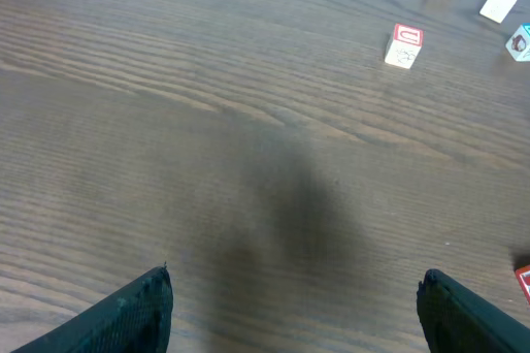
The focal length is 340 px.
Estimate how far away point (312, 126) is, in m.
0.307
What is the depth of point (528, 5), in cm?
47.1
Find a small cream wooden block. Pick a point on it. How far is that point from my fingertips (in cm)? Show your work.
Where the fingertips would meet: pixel (293, 286), depth ~ 9.5 cm
Small cream wooden block: pixel (404, 44), depth ~ 34.5 cm
Forward = object depth - fingertip depth = 34.5 - 9.5 = 25.0 cm
Right of the fingertips ~ 11.3 cm
Down from the fingertips ~ -16.0 cm
Total distance = sqrt(forward**2 + right**2 + down**2) = sqrt(25.0**2 + 11.3**2 + (-16.0)**2) = 31.8 cm
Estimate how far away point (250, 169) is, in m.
0.275
